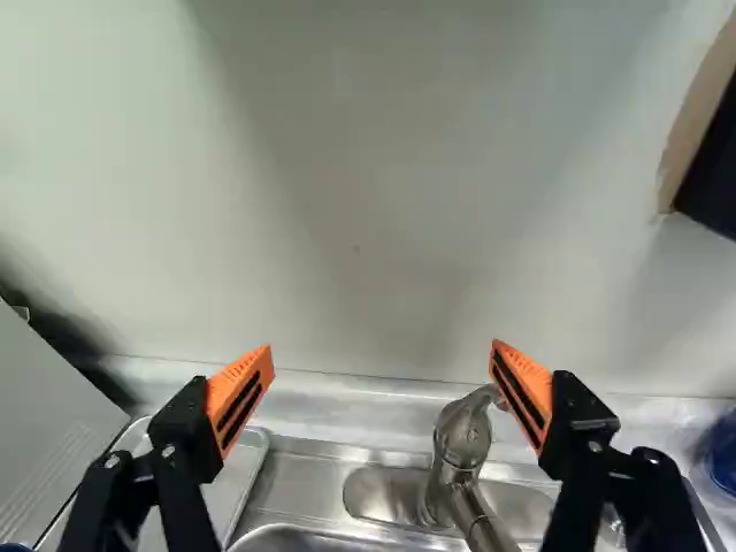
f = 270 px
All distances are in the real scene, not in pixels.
point (361, 505)–point (121, 367) distance - 419 millimeters
which farther point (190, 61) or point (361, 505) - point (361, 505)
more remote of point (651, 506) and point (476, 123) - point (476, 123)
camera-to-point (439, 14) distance - 157 millimeters
closer: point (121, 367) or point (108, 90) - point (108, 90)
3D dist point (108, 90) to point (476, 123) - 278 millimeters
